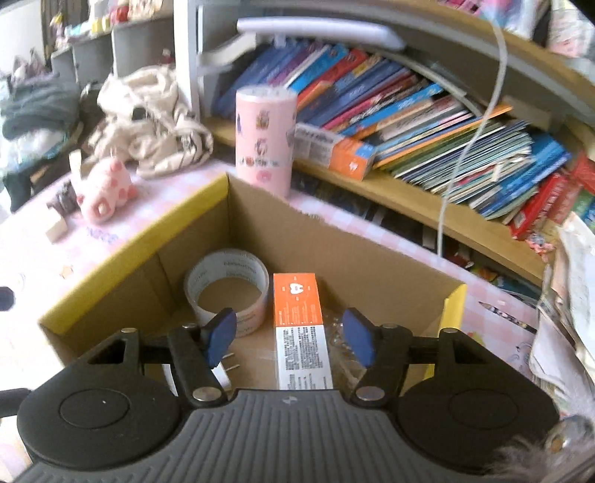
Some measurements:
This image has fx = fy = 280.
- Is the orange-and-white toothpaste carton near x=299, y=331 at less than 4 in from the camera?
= no
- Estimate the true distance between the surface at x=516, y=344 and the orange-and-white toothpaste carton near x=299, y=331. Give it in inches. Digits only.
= 12.3
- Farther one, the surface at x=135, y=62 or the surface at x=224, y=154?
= surface at x=135, y=62
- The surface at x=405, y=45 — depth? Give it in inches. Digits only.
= 12.2
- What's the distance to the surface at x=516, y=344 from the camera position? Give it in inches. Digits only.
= 10.4
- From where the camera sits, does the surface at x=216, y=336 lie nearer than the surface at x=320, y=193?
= yes
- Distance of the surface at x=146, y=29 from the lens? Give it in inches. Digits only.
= 22.6
